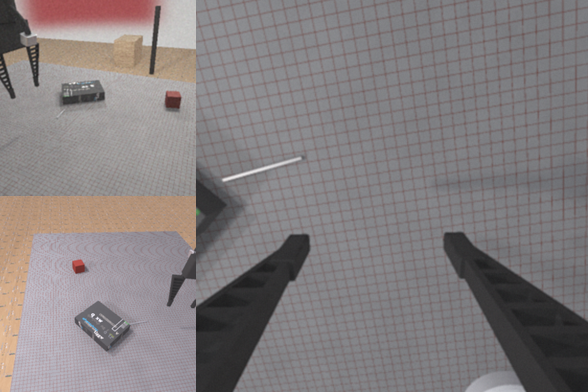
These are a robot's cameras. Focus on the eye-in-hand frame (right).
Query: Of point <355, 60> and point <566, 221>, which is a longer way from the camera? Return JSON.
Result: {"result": "point <566, 221>"}
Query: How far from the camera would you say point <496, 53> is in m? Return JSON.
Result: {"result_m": 0.237}
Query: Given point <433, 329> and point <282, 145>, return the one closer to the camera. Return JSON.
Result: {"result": "point <282, 145>"}
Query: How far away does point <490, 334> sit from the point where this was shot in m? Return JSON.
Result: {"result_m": 0.311}
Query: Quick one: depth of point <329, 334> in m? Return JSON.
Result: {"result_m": 0.309}
